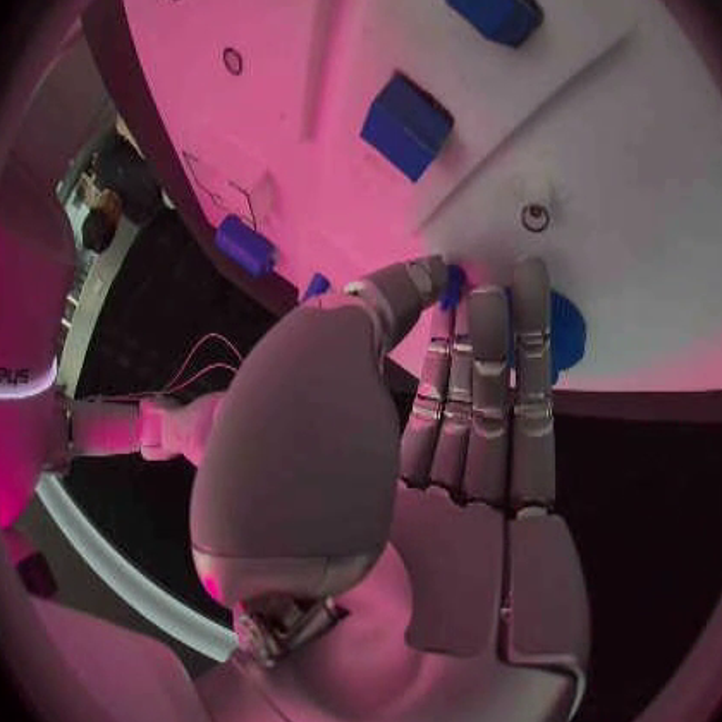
what is distance of the point at [459, 143] to the camera
In inches, please. Answer in a sentence.

Looking through the camera, the point at [459, 143] is about 2.3 inches away.

please estimate depth for the point at [299, 236]
In inches, please. Answer in a sentence.

From the viewpoint of this photo, the point at [299, 236] is 6.9 inches away.

How far off is the point at [334, 177] from whoever took this picture in inches? Answer in a sentence.

In this image, the depth of the point at [334, 177] is roughly 4.2 inches.

Is the point at [380, 220] less than 8 inches from the camera?

Yes

Can you tell how far the point at [483, 104] is from the camera in inches? Answer in a sentence.

The estimated depth of the point at [483, 104] from the camera is 1.7 inches.

If you measured straight from the point at [299, 236] to the point at [483, 253] with a ruler, what would you get in inches? Answer in a sentence.

The 3D distance between the point at [299, 236] and the point at [483, 253] comes to 5.5 inches.

